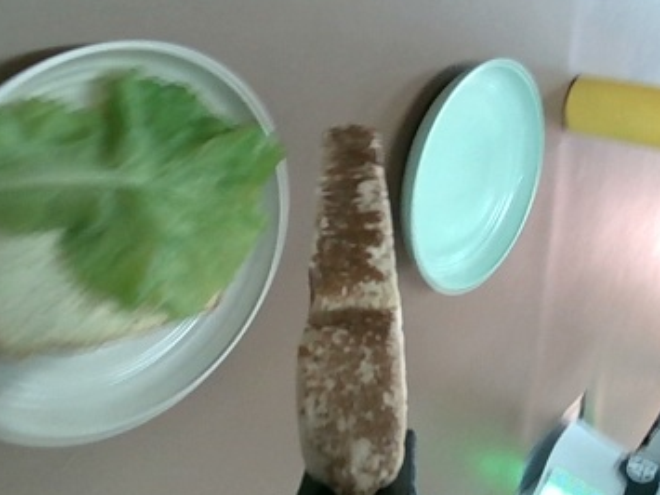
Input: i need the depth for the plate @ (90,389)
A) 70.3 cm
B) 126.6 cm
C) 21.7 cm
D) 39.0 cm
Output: D
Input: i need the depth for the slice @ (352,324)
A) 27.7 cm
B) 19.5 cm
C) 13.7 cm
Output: C
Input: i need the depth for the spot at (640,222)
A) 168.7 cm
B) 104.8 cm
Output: B
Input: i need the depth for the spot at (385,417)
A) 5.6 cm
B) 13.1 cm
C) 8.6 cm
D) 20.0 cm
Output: B
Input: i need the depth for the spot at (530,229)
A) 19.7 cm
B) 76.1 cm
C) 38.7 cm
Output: B
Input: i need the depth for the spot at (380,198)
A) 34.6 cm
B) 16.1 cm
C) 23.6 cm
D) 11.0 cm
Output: B
